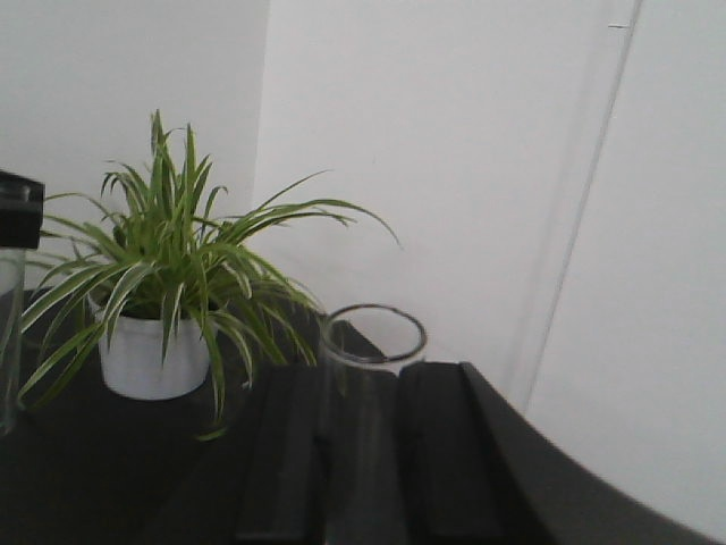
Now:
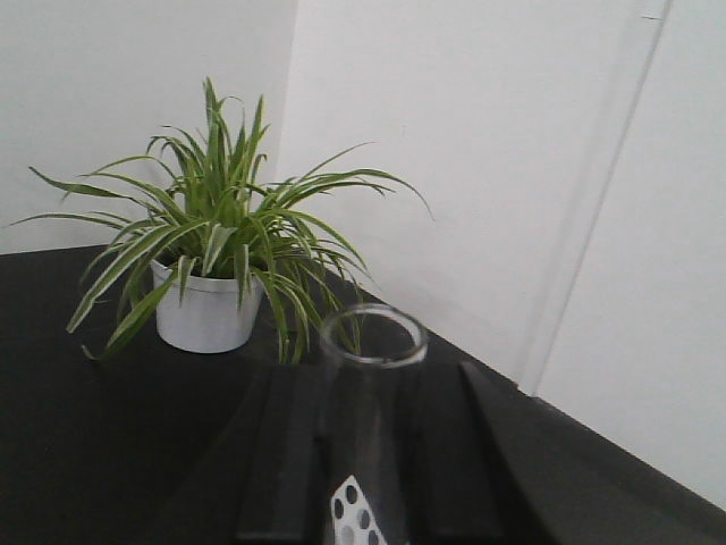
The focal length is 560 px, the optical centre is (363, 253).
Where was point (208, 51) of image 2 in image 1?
[169, 84]
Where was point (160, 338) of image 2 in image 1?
[103, 385]
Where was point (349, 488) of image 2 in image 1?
moved
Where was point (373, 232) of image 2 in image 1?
[344, 263]
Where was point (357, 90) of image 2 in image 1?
[323, 117]
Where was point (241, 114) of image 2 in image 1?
[208, 146]
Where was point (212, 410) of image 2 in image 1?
[148, 465]
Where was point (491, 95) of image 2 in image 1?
[454, 117]
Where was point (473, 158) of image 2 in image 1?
[439, 183]
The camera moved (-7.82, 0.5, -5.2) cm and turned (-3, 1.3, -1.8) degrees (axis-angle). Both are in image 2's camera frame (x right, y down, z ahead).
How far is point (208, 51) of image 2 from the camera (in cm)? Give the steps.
Match in image 1: (169, 84)
Lens distortion: small
Corrected for the turn = (169, 84) rotated by (3, -1.3, 1.8) degrees = (157, 44)
Shift in x = 157 - 208 = -51 px
Pixels from centre = 157 - 363 = -206 px
Depth = (focal length * move right - pixels from centre * move ahead) / shift = (560 * (-7.82) - (-206) * (-5.2)) / (-51) = (-4379.2 - 1071.2) / (-51) = -5450.4 / (-51) = 106.9 cm
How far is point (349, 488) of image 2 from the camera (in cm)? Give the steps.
Match in image 1: it moved, so can't triangulate
Estimated depth ~ 10.1 cm
